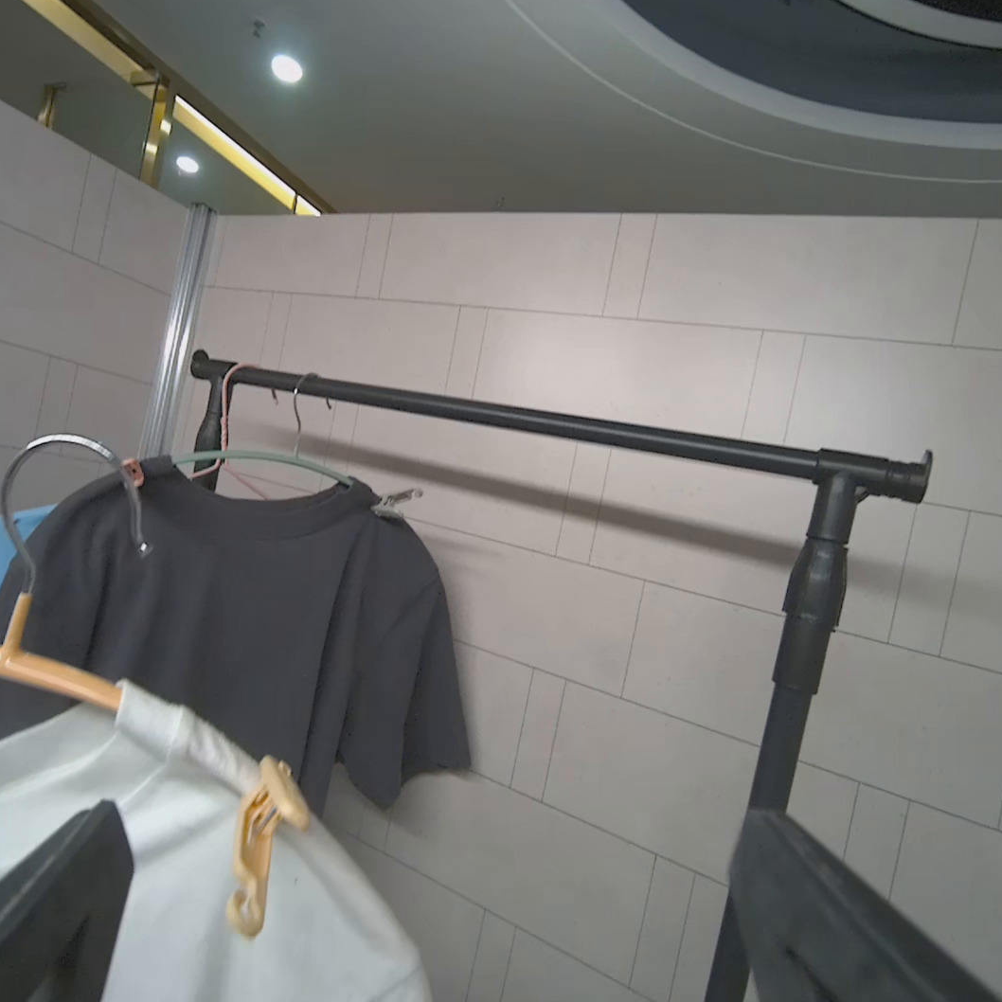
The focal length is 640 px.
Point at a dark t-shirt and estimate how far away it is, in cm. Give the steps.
Pixel: (273, 620)
Edge pixels: (68, 496), (462, 714)
Size in the image = √((462 − 68)² + (714 − 496)²) = 450 px
Physical size ≈ 43.9 cm
Distance = focal length × physical size ÷ size in the image = 640 × 43.9 ÷ 450 = 62.4 cm
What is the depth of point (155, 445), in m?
0.934
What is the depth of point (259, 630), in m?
0.593
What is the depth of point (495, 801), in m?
0.704
